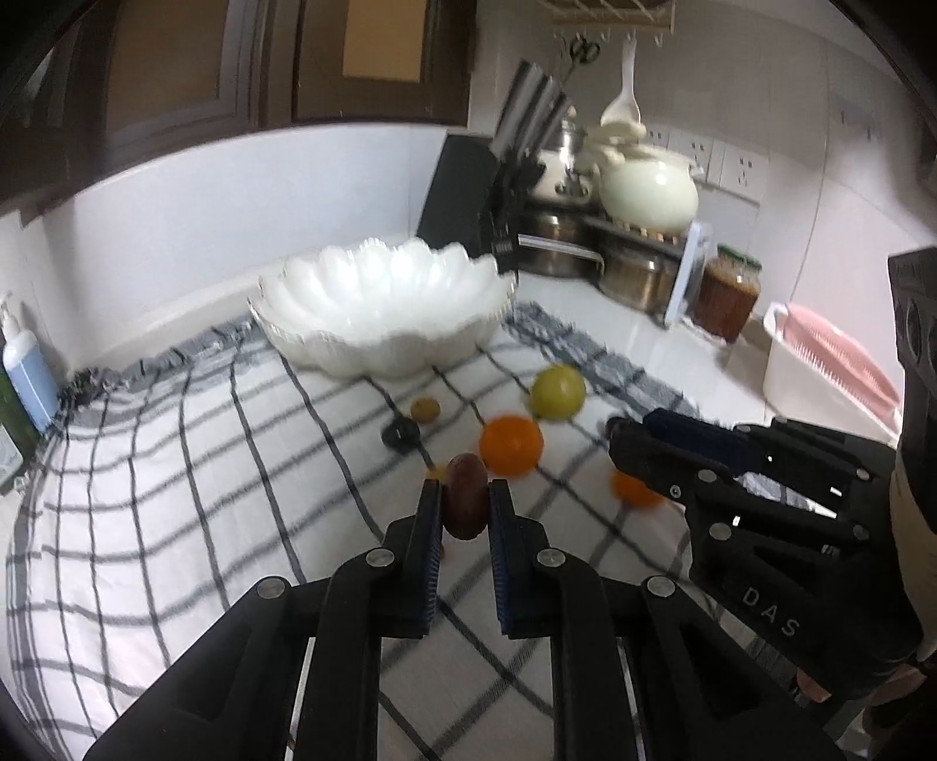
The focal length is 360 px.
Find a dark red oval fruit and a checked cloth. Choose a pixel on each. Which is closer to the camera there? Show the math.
Dark red oval fruit: at (465, 495), depth ≈ 11.1 cm
Checked cloth: at (175, 498), depth ≈ 20.2 cm
Depths: 11.1 < 20.2
Answer: dark red oval fruit
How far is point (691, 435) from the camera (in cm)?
13.1
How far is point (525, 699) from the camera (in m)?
0.132
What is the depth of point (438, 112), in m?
0.519
